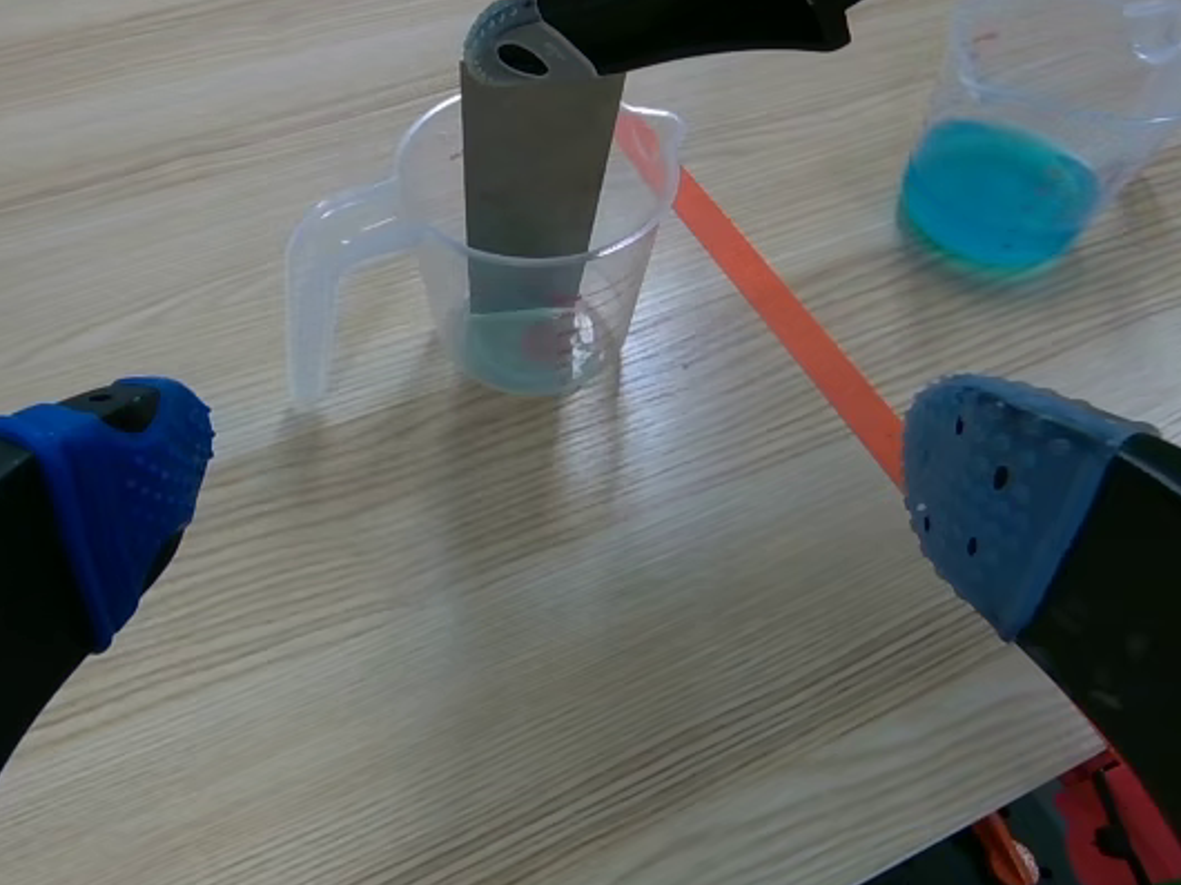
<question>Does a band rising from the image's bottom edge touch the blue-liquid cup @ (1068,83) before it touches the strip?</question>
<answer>No</answer>
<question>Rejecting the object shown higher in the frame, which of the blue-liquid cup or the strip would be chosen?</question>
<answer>The strip</answer>
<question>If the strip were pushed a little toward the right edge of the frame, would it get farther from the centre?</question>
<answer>Yes</answer>
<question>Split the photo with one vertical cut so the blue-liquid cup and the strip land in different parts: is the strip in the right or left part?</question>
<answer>Left</answer>
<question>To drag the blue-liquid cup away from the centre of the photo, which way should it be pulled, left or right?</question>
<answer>Right</answer>
